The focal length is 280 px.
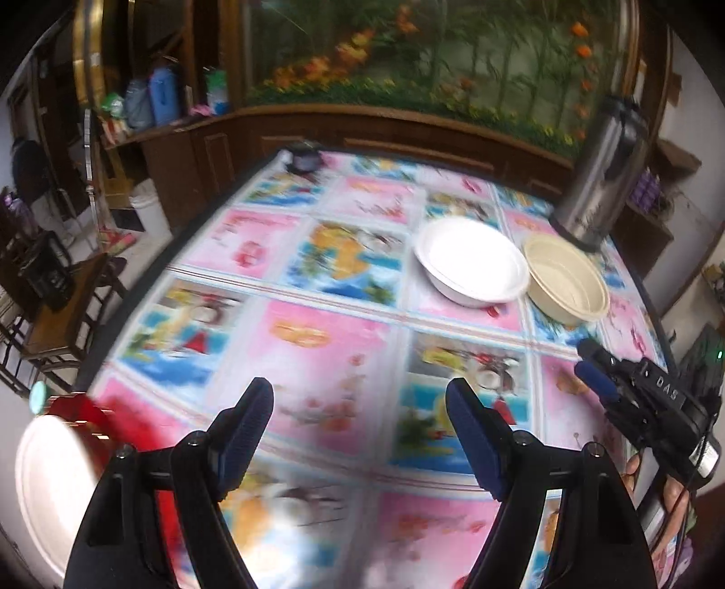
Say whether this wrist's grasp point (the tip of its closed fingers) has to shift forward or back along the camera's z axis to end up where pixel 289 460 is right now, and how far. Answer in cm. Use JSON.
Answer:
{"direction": "forward", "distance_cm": 5.4}

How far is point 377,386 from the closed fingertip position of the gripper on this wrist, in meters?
0.104

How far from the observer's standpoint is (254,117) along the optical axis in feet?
3.344

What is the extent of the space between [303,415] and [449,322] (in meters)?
0.166

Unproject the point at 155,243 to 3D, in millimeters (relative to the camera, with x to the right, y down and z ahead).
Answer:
(-1354, -424, 1463)

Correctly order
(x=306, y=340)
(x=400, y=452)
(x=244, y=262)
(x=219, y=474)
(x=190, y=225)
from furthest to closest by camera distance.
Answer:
(x=190, y=225) → (x=244, y=262) → (x=306, y=340) → (x=400, y=452) → (x=219, y=474)

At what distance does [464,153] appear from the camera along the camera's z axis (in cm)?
101.5

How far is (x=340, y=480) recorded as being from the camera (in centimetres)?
17.7

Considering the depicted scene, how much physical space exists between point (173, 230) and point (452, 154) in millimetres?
1655

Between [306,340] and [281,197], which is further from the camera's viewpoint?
[281,197]

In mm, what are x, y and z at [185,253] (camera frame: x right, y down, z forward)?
(-236, -72, 321)

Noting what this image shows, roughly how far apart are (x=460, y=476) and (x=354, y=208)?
0.364 m

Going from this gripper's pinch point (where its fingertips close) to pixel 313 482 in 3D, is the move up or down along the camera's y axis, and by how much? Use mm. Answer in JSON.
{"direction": "down", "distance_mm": 95}

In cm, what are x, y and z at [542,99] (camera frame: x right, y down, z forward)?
(82.4, -93.2, 78.3)

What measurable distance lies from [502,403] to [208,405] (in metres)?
0.261

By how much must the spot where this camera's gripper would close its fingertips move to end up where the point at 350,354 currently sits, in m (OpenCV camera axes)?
(-0.008, 0.007, 0.116)

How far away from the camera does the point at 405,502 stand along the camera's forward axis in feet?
0.551

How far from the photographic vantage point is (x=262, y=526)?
5.82 inches

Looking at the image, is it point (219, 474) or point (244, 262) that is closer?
point (219, 474)

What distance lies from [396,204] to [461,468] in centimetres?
36.7

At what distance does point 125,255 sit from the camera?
4.549 ft

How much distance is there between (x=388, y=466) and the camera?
0.186 m

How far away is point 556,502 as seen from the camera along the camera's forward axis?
0.154m

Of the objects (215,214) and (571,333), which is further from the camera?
(215,214)

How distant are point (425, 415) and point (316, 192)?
36.8 cm

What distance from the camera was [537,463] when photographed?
2.31 inches

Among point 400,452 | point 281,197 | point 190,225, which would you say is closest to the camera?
point 400,452
